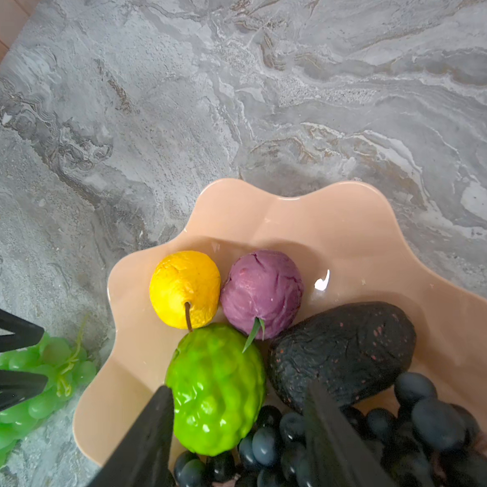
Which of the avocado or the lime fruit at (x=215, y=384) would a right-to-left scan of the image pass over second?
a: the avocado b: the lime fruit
b: the lime fruit
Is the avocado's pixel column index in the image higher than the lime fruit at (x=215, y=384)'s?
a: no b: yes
b: yes
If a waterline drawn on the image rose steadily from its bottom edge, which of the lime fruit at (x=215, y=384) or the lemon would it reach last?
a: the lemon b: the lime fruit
a: the lemon
